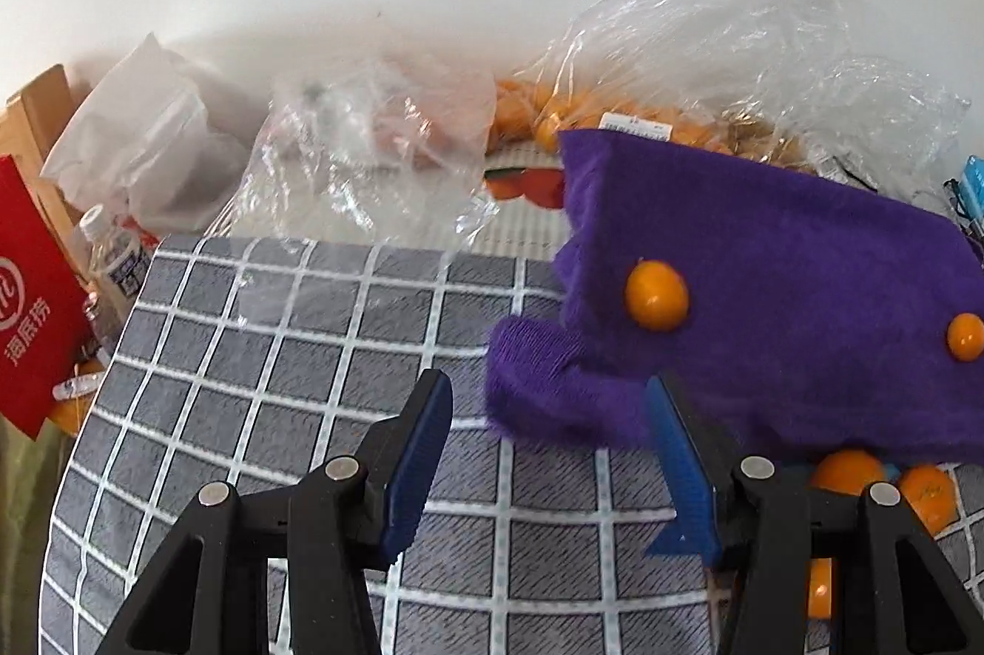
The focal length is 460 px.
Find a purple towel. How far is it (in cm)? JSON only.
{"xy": [825, 293], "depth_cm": 26.0}
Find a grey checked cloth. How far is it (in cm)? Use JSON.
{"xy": [258, 356], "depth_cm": 20.2}
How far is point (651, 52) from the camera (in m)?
0.35
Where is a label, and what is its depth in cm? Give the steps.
Position in the image: (636, 126)
Endpoints: (600, 118), (671, 133)
Apparent size = √((671 - 600)² + (133 - 118)²) = 73 px
Real size ≈ 5.7 cm
Depth = focal length · real size / apparent size = 460 · 5.7 / 73 = 35.9 cm
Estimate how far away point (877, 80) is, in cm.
31.6
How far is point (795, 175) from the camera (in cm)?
30.4
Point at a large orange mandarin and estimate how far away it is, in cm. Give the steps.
Position in the image: (657, 293)
Endpoints: (656, 261), (656, 331)
Apparent size = 331 - 261 = 70 px
Real size ≈ 3.6 cm
Depth = focal length · real size / apparent size = 460 · 3.6 / 70 = 23.7 cm
